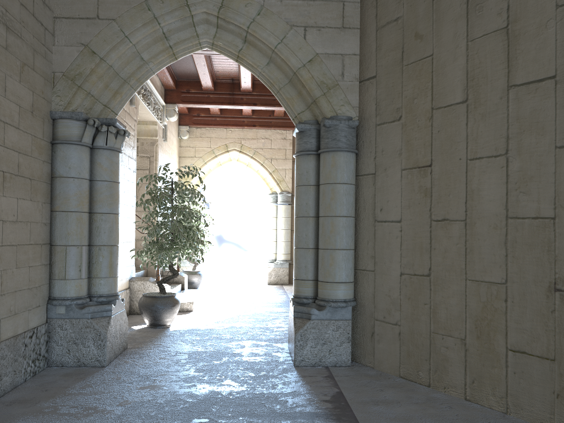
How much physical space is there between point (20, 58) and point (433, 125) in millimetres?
2499

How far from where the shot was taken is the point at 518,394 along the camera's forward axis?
2484 millimetres

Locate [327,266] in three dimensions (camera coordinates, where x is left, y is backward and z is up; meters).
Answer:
(-0.32, -3.44, -0.23)

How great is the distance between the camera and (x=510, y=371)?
252 cm

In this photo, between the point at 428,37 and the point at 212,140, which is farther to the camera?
the point at 212,140

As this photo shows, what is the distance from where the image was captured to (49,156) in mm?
3308

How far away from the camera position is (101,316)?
3387 mm

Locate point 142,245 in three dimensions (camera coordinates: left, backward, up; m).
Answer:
(2.02, -7.07, -0.16)

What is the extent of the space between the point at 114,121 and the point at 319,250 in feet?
5.68

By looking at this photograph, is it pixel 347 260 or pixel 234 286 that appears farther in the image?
pixel 234 286

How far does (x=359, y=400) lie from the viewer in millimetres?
2726

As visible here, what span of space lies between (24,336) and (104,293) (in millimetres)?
653

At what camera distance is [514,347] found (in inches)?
98.6

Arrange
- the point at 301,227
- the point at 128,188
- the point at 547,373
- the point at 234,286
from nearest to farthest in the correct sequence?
the point at 547,373 < the point at 301,227 < the point at 128,188 < the point at 234,286

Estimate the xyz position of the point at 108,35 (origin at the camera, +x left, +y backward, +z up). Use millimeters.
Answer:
(1197, -3362, 1369)

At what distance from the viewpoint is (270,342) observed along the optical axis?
13.7 feet

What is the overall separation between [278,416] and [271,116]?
734 centimetres

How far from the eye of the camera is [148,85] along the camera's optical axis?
6344mm

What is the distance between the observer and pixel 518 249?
8.19 ft

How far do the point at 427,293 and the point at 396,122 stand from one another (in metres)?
1.14

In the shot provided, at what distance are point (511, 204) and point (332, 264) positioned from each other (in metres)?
1.28

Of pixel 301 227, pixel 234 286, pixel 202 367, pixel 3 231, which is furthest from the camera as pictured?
pixel 234 286

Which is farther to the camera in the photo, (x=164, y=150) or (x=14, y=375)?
(x=164, y=150)
